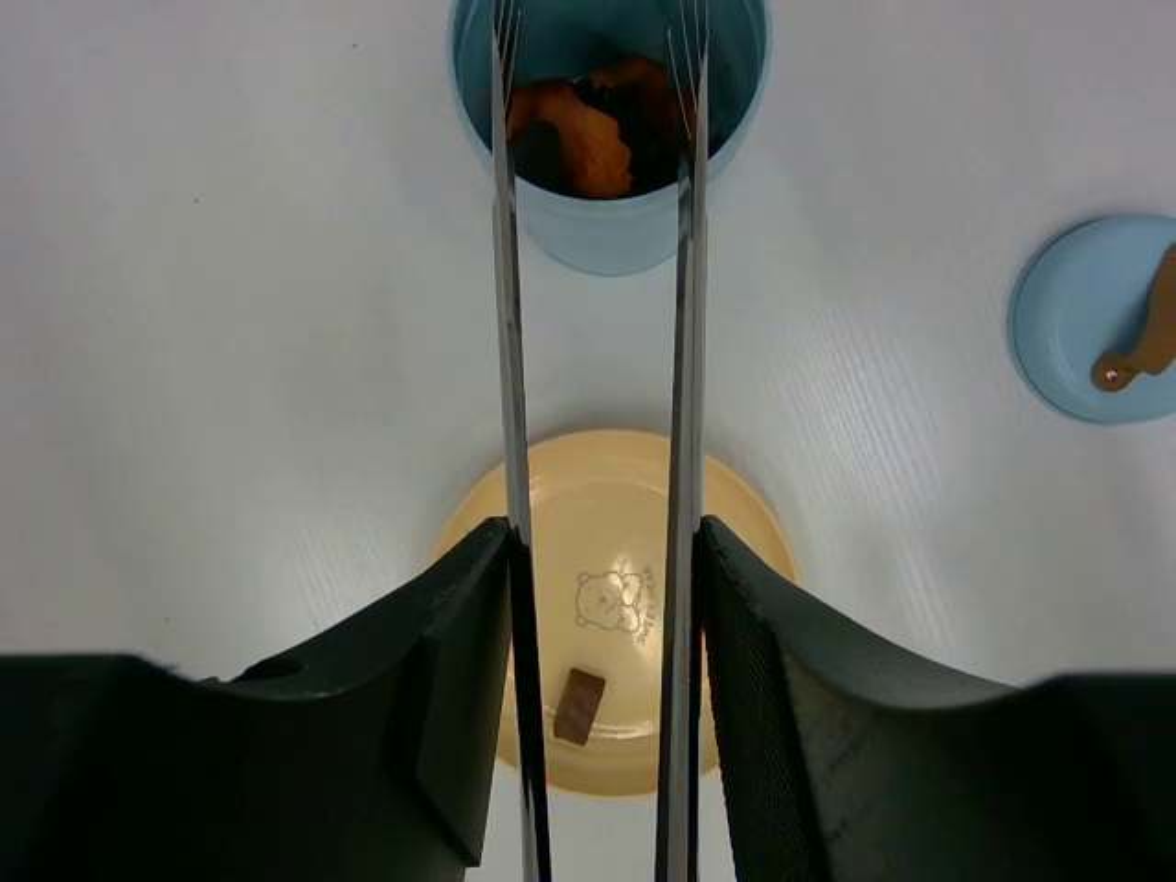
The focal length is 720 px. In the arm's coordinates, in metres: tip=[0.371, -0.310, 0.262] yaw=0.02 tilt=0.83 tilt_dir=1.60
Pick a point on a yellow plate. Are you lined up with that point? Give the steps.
Yellow plate: pixel (598, 482)
Where the gripper would land if lowered straight down: (610, 461)
Error right in the picture ≈ -0.007 m
Error up in the picture ≈ -0.012 m
Picture right, in the arm's axes = (cos(yaw), sin(yaw)) = (cos(0.02), sin(0.02)) = (1.000, 0.020)
Picture up, in the arm's axes = (-sin(yaw), cos(yaw)) = (-0.020, 1.000)
Move = error right × picture right + error up × picture up = -0.007 × (1.000, 0.020) + (-0.012) × (-0.020, 1.000) = (-0.007, -0.012) m
Goal = tip + move = (0.371, -0.310) + (-0.007, -0.012) = (0.364, -0.322) m
Distance to move = √((-0.007)² + (-0.012)²) = 0.014 m
Lined up (within 0.02 m)? 0.014 < 0.02, so yes
